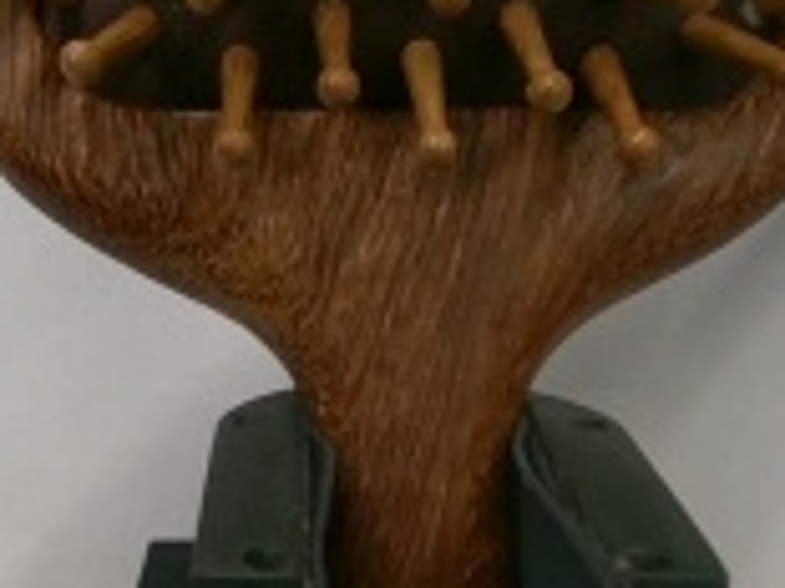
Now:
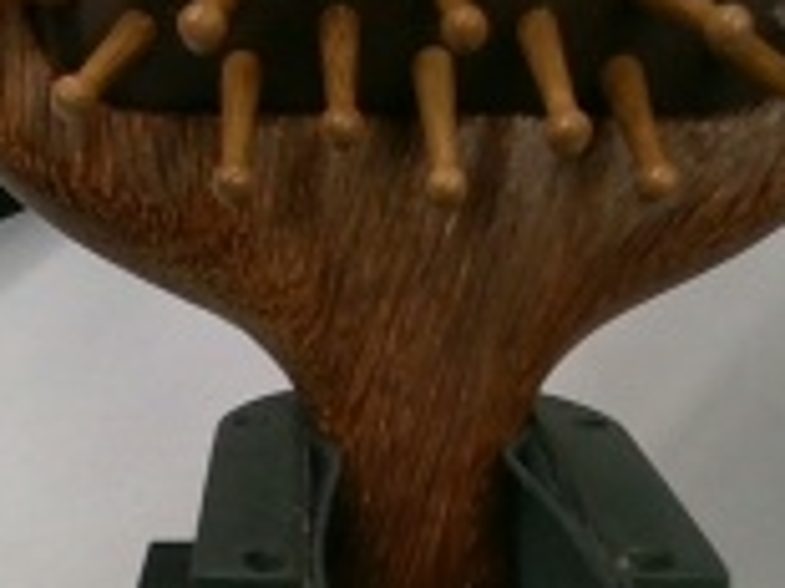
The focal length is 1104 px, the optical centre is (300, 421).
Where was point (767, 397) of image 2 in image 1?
[779, 298]
